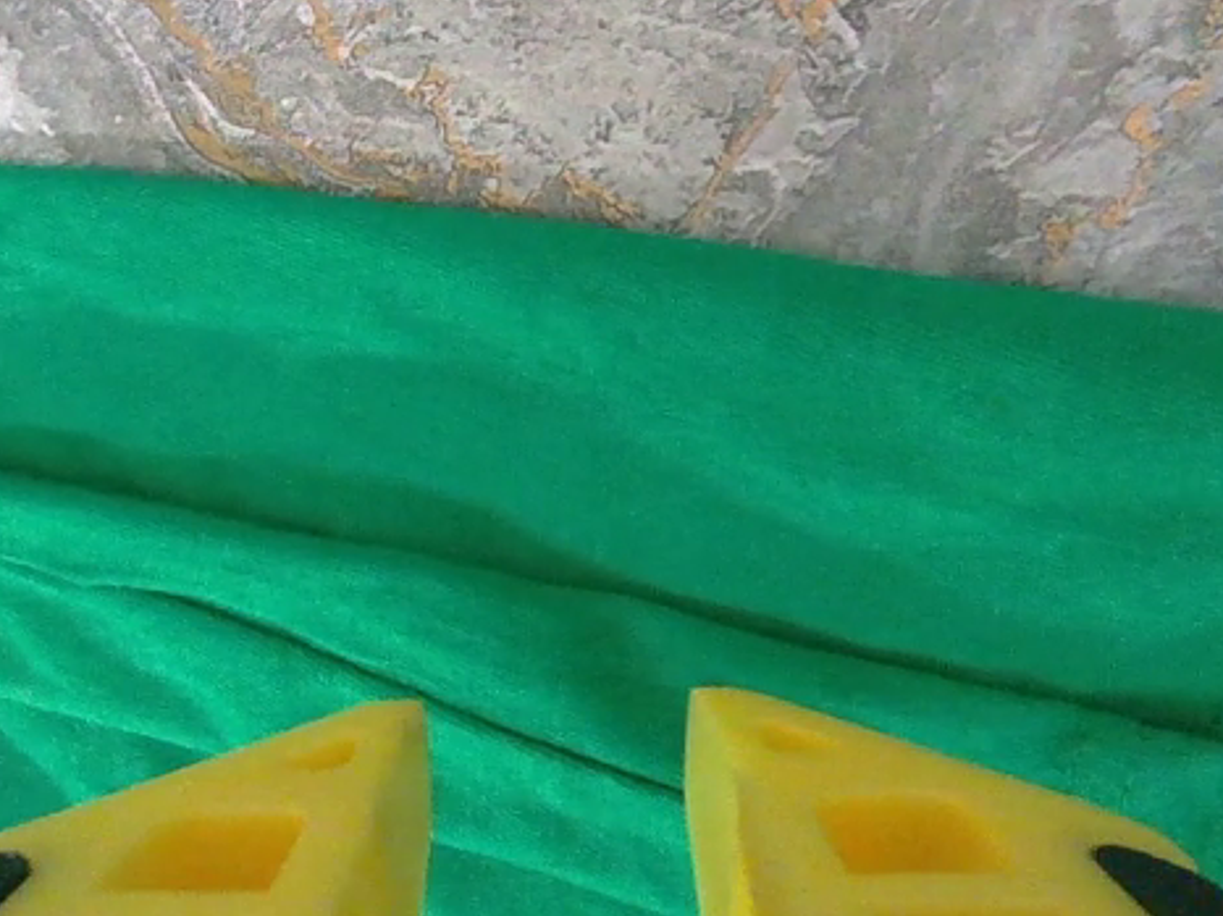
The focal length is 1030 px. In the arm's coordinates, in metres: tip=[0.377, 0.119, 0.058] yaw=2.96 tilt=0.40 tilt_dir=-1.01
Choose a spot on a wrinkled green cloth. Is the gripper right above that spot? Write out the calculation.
Wrinkled green cloth: at (108, 478)
Spot straight below the gripper: (636, 592)
Gap right in the picture ≈ -0.077 m
Gap up in the picture ≈ 0.010 m
Picture right, in the arm's axes = (cos(yaw), sin(yaw)) = (cos(2.96), sin(2.96)) = (-0.984, 0.181)
Picture up, in the arm's axes = (-sin(yaw), cos(yaw)) = (-0.181, -0.984)
Move = gap right × picture right + gap up × picture up = -0.077 × (-0.984, 0.181) + 0.010 × (-0.181, -0.984) = (0.074, -0.024) m
New position = tip + move = (0.377, 0.119) + (0.074, -0.024) = (0.451, 0.095) m
Length of the move = √(0.074² + (-0.024)²) = 0.078 m
Lined up (within 0.02 m)? 0.078 ≥ 0.02, so no
